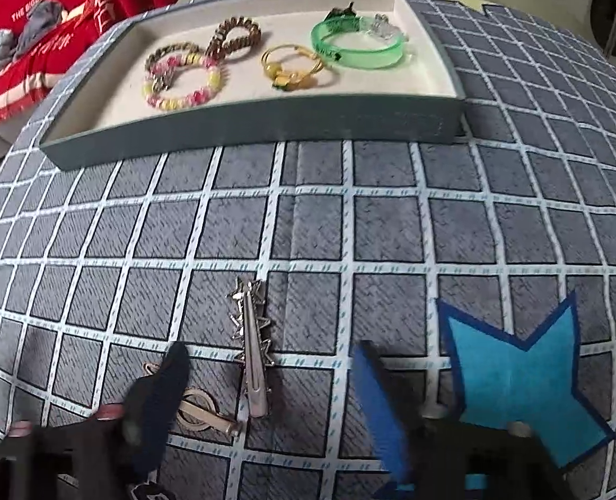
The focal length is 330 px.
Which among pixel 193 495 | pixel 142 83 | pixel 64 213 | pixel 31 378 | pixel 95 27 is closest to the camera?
pixel 193 495

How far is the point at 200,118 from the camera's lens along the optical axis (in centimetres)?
16.7

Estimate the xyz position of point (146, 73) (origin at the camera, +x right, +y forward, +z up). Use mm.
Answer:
(-147, 249, 171)

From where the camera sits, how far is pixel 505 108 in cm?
19.1

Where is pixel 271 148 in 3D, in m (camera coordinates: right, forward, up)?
(-0.020, 0.186, 0.060)

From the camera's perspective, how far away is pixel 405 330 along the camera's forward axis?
0.133 meters

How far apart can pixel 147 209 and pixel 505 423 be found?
0.218 meters

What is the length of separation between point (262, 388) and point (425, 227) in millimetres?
106

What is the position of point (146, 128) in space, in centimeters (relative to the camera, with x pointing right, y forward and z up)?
(-9.5, 17.1, 7.5)

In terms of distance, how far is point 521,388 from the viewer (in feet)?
0.375

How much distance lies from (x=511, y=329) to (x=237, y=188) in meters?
0.158

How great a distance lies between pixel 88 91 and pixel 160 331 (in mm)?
239

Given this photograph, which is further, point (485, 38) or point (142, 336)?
point (485, 38)

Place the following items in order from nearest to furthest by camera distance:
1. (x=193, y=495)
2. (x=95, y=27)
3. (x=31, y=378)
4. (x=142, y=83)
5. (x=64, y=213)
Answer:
(x=193, y=495) < (x=31, y=378) < (x=64, y=213) < (x=142, y=83) < (x=95, y=27)

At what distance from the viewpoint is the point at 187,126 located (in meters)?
0.173

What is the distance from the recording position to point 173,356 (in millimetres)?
100

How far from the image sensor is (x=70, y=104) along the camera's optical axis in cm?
20.3

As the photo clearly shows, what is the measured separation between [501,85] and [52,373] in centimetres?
37.1

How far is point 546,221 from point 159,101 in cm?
26.9

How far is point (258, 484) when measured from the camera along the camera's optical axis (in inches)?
4.23

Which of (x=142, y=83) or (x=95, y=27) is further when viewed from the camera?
(x=95, y=27)

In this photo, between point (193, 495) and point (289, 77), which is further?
point (289, 77)

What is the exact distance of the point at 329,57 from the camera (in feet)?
0.701
